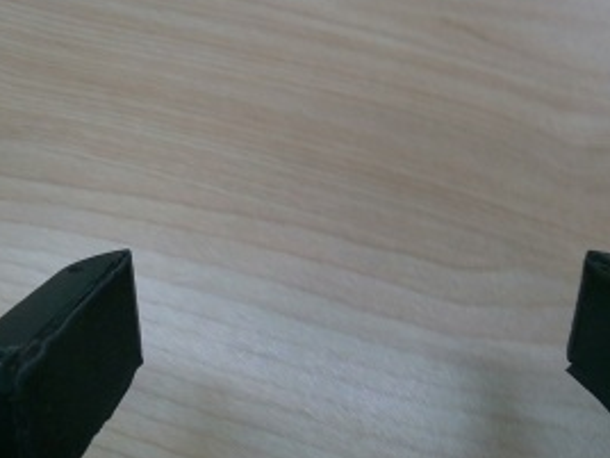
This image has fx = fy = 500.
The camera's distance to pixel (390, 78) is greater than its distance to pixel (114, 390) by nine centimetres.
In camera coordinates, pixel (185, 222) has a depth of fourteen centimetres.
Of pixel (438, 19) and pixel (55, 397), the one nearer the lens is pixel (55, 397).
